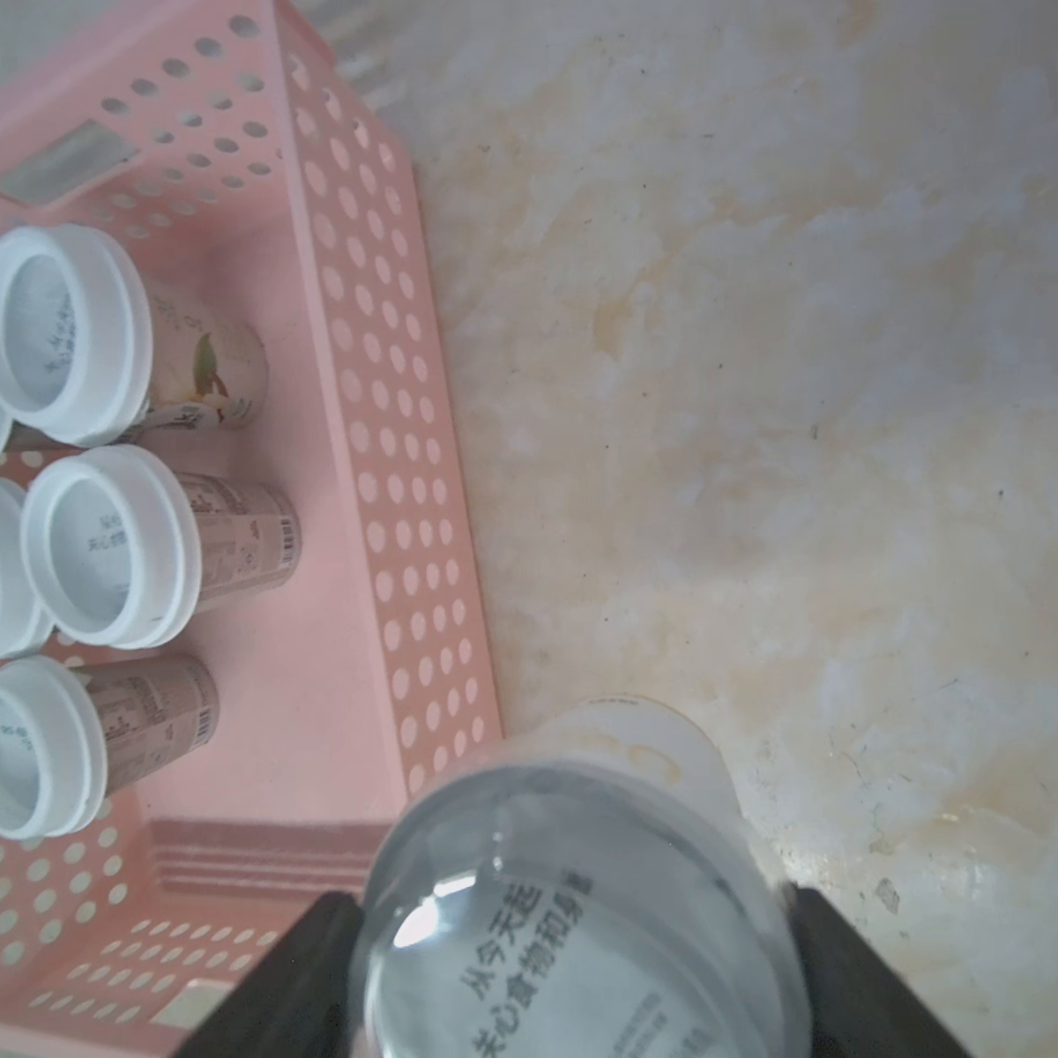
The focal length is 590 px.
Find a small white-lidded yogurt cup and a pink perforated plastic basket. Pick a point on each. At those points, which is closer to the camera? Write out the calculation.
Small white-lidded yogurt cup: pixel (63, 733), depth ≈ 23.8 cm
Pink perforated plastic basket: pixel (115, 923), depth ≈ 30.7 cm
Compare the depths: 23.8 < 30.7
Closer to the camera: small white-lidded yogurt cup
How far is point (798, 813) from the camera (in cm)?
21.9
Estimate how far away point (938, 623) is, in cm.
19.7
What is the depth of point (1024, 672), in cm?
19.0
